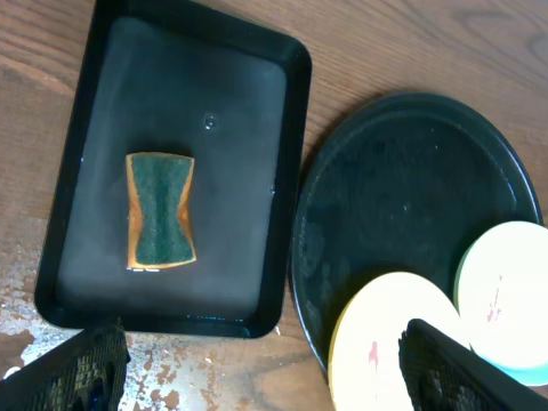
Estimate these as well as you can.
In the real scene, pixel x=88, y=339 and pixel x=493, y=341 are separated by 50.2cm, point to point.
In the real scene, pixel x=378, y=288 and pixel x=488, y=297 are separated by 16.9cm, point to point.
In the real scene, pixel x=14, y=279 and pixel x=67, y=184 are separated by 8.2cm, point to point.
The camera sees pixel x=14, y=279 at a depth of 27.6cm.
